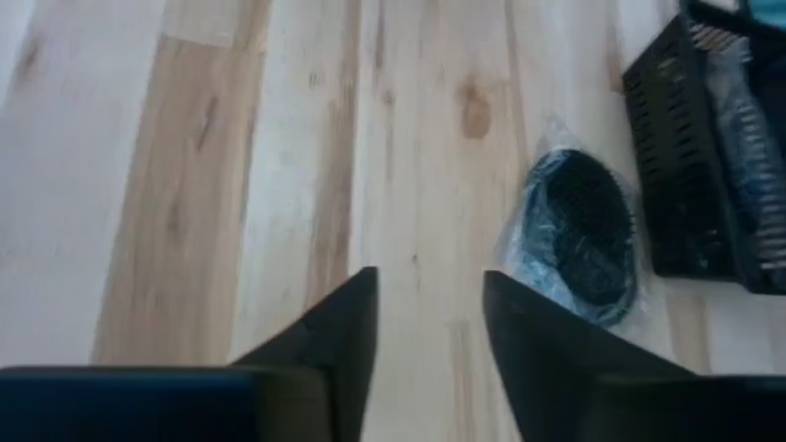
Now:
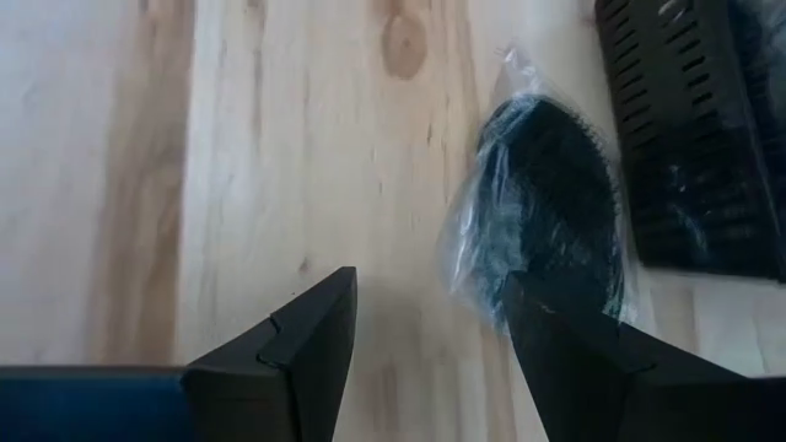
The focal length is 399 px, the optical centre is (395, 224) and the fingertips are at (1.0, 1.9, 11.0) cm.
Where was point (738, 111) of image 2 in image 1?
[710, 163]
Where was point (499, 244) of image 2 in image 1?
[538, 250]
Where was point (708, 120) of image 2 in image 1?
[691, 170]
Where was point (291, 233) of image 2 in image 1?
[406, 240]
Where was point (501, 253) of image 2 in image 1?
[540, 255]
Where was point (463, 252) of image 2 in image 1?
[514, 253]
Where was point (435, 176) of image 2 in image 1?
[496, 205]
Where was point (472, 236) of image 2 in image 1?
[520, 243]
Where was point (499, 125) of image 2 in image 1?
[540, 171]
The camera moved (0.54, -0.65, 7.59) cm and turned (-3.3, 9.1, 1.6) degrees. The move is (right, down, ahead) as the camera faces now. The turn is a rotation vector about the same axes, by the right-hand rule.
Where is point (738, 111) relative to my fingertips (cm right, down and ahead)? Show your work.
In image 1: (710, 163)
Lens distortion: small
Corrected for the turn = (710, 163) rotated by (3.3, -9.1, -1.6) degrees = (619, 139)
Disparity in x = 619 - 738 = -119 px
Pixels from centre = 619 - 395 = 224 px
Depth = (focal length * move right - pixels from centre * move ahead) / disparity = (399 * 0.54 - 224 * 7.59) / (-119) = (215.46 - 1700.16) / (-119) = -1484.7 / (-119) = 12.5 cm
Right of the camera: about 10.9 cm
Down from the camera: about -3.6 cm
Offset = (right, down, depth) - fingertips = (10.9, -3.6, 12.5) - (1.0, 1.9, 11.0) = (9.9, -5.5, 1.5) cm
Between the fingers? no
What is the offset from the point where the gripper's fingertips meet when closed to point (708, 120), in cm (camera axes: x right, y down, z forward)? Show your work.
In image 1: (691, 170)
Lens distortion: small
Corrected for the turn = (691, 170) rotated by (3.3, -9.1, -1.6) degrees = (603, 146)
Disparity in x = 603 - 708 = -105 px
Pixels from centre = 603 - 395 = 208 px
Depth = (focal length * move right - pixels from centre * move ahead) / disparity = (399 * 0.54 - 208 * 7.59) / (-105) = (215.46 - 1578.72) / (-105) = -1363.26 / (-105) = 13.0 cm
Right of the camera = (x - centre x) * depth / focal length = (708 - 395) * 13.0 / 399 = 10.2 cm
Down from the camera = (y - centre y) * depth / focal length = (120 - 224) * 13.0 / 399 = -3.4 cm
Offset = (right, down, depth) - fingertips = (10.2, -3.4, 13.0) - (1.0, 1.9, 11.0) = (9.2, -5.3, 2.0) cm
Between the fingers? no
